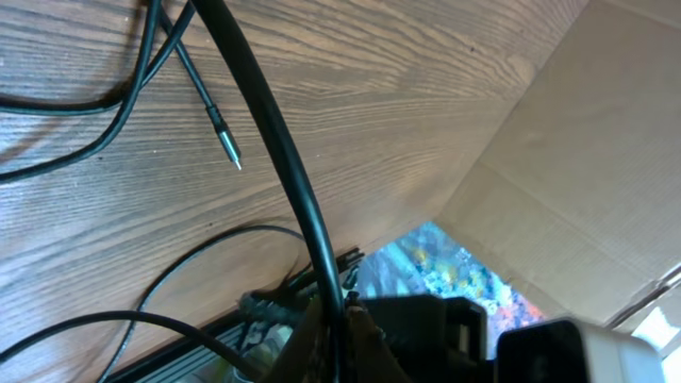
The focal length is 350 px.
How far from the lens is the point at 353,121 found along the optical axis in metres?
0.341

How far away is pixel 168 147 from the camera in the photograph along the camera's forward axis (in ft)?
0.692

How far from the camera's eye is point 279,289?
1.555ft

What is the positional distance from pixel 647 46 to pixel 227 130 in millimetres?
778

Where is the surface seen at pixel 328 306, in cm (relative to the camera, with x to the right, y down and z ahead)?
(-0.3, 2.7, 8.3)

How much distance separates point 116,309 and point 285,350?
27.1 centimetres

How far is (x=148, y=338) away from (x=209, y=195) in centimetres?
17.5

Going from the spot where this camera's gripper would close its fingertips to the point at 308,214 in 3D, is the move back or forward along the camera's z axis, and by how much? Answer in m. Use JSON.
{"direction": "back", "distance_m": 0.019}

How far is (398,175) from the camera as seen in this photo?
524 mm

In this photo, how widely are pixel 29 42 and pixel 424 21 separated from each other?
28.6cm

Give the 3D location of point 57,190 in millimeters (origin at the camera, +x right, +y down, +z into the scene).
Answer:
(-149, 0, 180)

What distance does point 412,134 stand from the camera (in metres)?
0.465

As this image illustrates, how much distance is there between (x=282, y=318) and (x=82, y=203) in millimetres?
319

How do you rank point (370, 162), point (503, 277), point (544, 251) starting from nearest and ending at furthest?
point (370, 162)
point (544, 251)
point (503, 277)

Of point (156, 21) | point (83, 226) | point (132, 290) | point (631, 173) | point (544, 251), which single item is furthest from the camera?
point (544, 251)

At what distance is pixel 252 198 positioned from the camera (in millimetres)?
304

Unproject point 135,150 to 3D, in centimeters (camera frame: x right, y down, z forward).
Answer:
(-11.8, -2.4, 19.6)

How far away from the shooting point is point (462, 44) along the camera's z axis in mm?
398

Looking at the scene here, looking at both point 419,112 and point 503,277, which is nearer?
point 419,112

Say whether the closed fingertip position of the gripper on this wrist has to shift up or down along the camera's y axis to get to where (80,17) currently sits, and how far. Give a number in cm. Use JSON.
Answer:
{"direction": "up", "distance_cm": 10.6}

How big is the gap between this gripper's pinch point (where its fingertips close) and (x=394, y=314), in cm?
5.0

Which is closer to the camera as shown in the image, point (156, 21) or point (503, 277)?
point (156, 21)

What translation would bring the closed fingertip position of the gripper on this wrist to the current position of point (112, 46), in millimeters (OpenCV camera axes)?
(-103, -100, 60)

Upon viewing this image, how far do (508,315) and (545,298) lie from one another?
0.115m

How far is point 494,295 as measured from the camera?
91.3 cm

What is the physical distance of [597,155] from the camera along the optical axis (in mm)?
703
